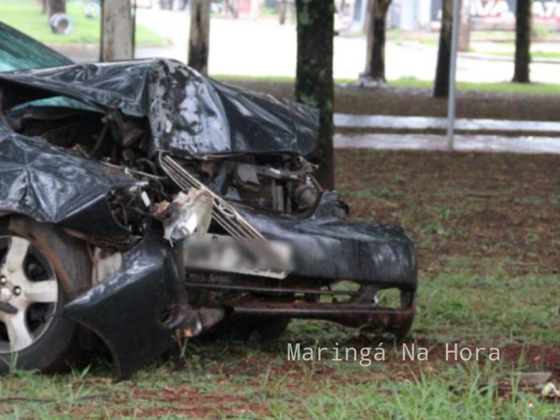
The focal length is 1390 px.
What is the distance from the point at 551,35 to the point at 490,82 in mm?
30362

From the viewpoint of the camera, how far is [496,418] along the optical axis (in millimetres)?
5277

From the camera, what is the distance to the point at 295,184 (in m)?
6.85

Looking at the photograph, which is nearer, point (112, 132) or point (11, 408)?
point (11, 408)

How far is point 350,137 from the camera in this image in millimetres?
19312

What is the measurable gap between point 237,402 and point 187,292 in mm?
796

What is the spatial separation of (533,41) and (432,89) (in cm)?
3247

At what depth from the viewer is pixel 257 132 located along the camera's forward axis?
668 centimetres

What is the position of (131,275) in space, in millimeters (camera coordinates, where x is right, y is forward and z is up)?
(-607, 5693, -268)

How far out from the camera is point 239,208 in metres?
6.23

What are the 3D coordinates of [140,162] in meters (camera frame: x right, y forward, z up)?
(-0.63, 6.31, 0.22)

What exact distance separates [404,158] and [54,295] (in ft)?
36.0

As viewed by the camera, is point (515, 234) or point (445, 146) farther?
point (445, 146)

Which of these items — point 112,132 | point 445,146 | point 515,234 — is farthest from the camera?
point 445,146

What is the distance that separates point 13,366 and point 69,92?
1.29 meters

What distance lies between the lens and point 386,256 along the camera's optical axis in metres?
6.41

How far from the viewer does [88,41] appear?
45.8 meters

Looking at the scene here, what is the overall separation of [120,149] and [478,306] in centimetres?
255

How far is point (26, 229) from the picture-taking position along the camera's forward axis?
19.3 feet

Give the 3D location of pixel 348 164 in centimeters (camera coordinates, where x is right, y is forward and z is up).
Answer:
(78, 1582, 52)

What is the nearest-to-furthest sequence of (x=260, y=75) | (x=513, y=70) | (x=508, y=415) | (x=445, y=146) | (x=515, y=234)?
1. (x=508, y=415)
2. (x=515, y=234)
3. (x=445, y=146)
4. (x=260, y=75)
5. (x=513, y=70)

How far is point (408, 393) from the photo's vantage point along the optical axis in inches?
219

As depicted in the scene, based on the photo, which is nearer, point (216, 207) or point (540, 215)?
point (216, 207)
